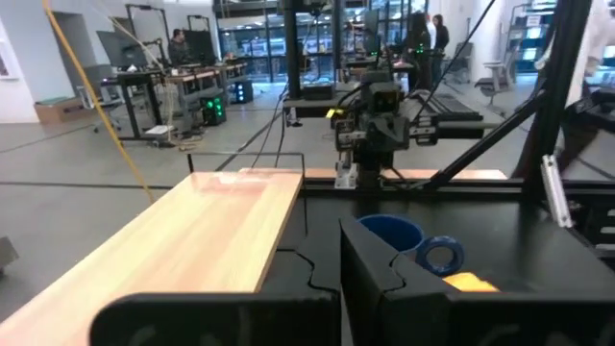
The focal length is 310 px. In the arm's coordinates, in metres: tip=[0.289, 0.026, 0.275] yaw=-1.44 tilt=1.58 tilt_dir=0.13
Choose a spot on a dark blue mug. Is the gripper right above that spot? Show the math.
Dark blue mug: pixel (394, 229)
Where the gripper would land: below the picture
Gap right in the picture ≈ 0.111 m
Gap up in the picture ≈ 0.331 m
Picture right, in the arm's axes = (cos(yaw), sin(yaw)) = (cos(-1.44), sin(-1.44)) = (0.130, -0.991)
Picture up, in the arm's axes = (-sin(yaw), cos(yaw)) = (0.991, 0.130)
Move = gap right × picture right + gap up × picture up = 0.111 × (0.130, -0.991) + 0.331 × (0.991, 0.130) = (0.342, -0.067) m
New position = tip + move = (0.289, 0.026) + (0.342, -0.067) = (0.631, -0.041) m
Distance to move = √(0.342² + (-0.067)²) = 0.349 m
Lined up (within 0.02 m)? 0.349 ≥ 0.02, so no
